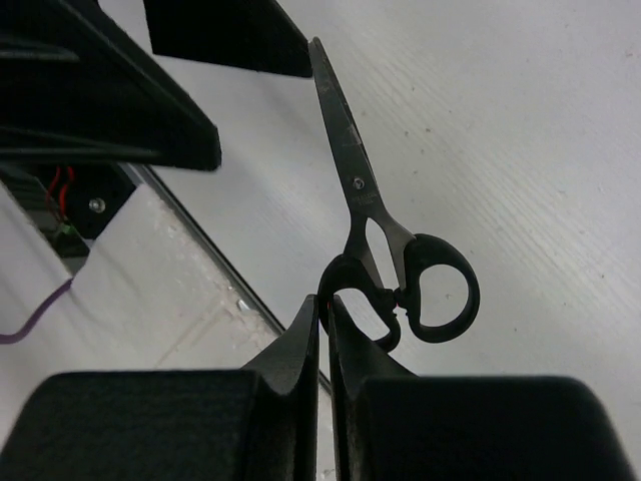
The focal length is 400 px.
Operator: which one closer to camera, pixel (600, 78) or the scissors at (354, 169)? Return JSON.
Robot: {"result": "scissors at (354, 169)"}
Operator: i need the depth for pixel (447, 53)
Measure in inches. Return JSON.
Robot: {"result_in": 11.2}
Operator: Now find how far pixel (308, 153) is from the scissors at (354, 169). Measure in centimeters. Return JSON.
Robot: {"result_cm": 19.2}
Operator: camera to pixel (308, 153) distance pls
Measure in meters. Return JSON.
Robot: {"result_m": 0.315}
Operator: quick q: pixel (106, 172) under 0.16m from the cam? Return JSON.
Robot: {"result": false}
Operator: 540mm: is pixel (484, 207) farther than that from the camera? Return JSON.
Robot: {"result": false}
